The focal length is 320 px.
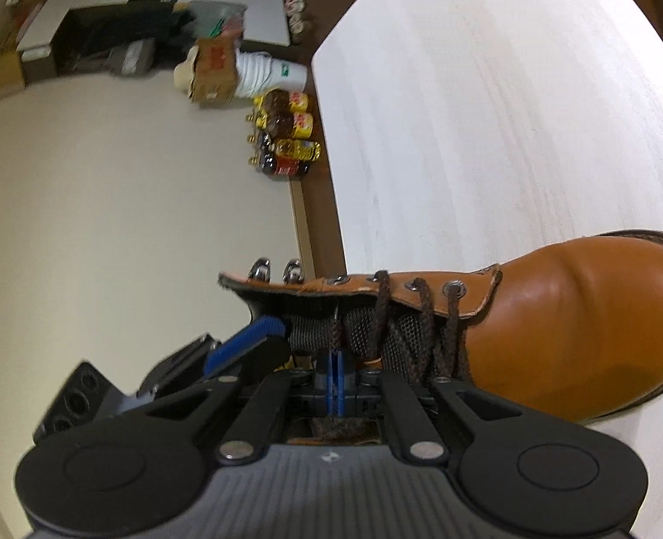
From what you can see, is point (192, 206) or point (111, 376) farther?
point (192, 206)

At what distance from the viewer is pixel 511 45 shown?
191 millimetres

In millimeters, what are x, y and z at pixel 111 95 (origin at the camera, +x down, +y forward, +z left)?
(-1189, 1579, 1481)

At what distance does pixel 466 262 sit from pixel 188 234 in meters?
1.758

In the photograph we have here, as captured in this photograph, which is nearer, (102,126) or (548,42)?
(548,42)

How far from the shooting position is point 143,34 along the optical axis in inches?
60.06

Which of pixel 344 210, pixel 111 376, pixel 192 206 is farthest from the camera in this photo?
pixel 192 206

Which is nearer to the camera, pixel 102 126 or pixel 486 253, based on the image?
pixel 486 253

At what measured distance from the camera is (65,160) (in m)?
1.401

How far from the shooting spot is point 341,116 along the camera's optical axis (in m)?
0.408

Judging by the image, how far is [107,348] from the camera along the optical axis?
1416mm

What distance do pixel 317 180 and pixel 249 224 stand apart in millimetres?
494

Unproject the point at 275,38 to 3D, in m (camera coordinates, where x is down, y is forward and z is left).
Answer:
(-1.659, 1.877, 0.403)

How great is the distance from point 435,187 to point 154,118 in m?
2.109

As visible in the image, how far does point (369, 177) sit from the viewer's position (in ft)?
1.228

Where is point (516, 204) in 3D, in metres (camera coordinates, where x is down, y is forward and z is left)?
(-0.052, 0.224, -0.146)

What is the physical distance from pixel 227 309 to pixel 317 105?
135.5cm

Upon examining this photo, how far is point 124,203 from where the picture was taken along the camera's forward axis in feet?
5.181

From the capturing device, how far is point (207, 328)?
67.40 inches

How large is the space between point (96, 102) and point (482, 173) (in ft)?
7.759

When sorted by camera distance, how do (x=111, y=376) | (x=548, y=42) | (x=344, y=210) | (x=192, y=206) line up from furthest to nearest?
(x=192, y=206), (x=111, y=376), (x=344, y=210), (x=548, y=42)

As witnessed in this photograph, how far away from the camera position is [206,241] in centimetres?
178.9

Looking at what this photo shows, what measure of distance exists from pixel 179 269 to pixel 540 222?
5.893ft
